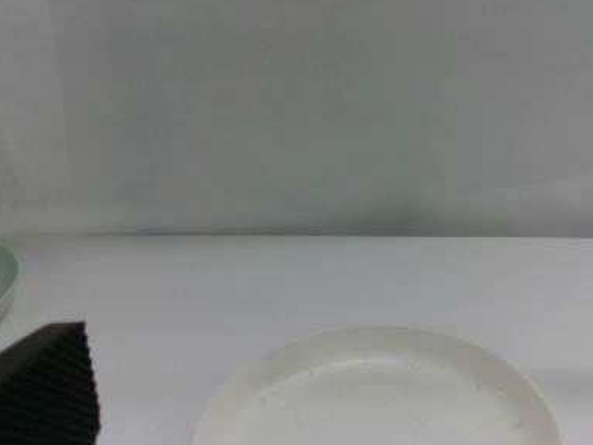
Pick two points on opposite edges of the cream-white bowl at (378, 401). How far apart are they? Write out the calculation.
True size ≈ 17.5 cm
Edges: (219, 392), (538, 392)
Size in pixels = 538 - 219 = 319 px
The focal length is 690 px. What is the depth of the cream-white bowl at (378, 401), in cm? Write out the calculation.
Depth = focal length × true size / size in pixels = 690 × 17.5 / 319 = 37.9 cm
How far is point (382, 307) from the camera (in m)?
0.50
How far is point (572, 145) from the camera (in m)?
0.61
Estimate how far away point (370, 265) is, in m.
0.56
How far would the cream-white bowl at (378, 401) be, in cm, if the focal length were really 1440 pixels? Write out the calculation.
Depth = focal length × true size / size in pixels = 1440 × 17.5 / 319 = 79.0 cm
